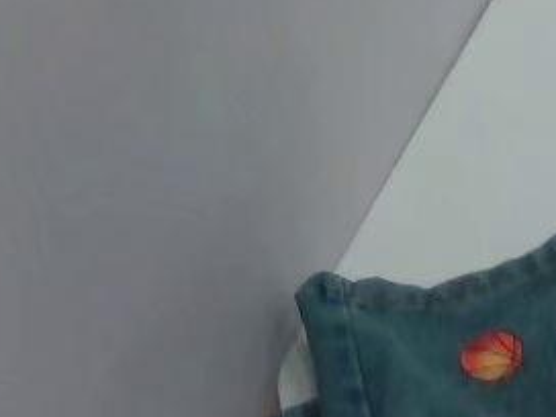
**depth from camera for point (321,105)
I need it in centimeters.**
~62 cm

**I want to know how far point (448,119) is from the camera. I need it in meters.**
~0.71 m

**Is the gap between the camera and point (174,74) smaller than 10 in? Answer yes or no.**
no

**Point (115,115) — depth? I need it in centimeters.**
~48 cm

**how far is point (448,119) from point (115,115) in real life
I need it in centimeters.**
~28 cm

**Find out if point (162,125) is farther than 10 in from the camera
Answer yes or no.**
yes

